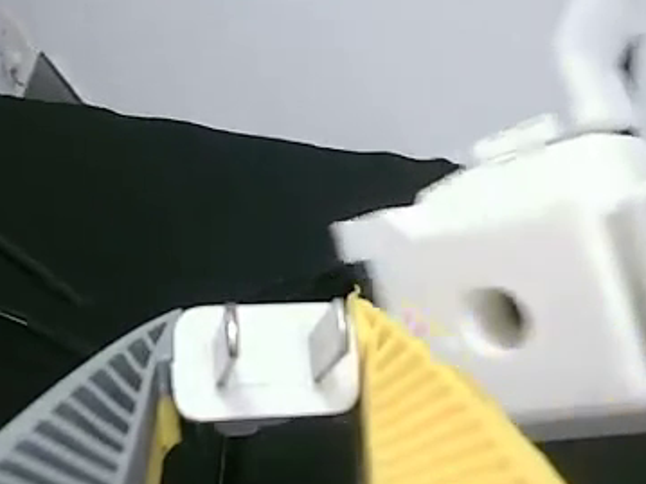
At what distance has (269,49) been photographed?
970mm

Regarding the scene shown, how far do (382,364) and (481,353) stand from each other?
31mm

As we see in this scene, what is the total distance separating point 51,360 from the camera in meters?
0.318

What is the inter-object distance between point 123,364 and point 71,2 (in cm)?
123.9

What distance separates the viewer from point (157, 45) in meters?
1.100

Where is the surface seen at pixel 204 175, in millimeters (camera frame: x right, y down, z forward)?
(-76, -42, 518)

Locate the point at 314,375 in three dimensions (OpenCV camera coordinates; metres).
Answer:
(-0.001, 0.017, 0.109)

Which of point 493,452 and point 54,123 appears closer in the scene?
point 493,452

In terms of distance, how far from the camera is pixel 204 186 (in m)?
0.506

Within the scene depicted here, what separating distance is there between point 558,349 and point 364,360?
0.034m

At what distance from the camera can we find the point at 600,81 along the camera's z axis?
0.154 m

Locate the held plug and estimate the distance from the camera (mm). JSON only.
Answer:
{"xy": [260, 369], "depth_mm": 107}

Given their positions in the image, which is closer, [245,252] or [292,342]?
[292,342]

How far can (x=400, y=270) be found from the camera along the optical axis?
146mm

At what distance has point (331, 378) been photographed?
11.0cm

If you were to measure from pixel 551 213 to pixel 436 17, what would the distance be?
29.23 inches

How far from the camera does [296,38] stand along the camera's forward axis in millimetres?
943

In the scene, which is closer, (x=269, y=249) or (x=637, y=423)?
(x=637, y=423)
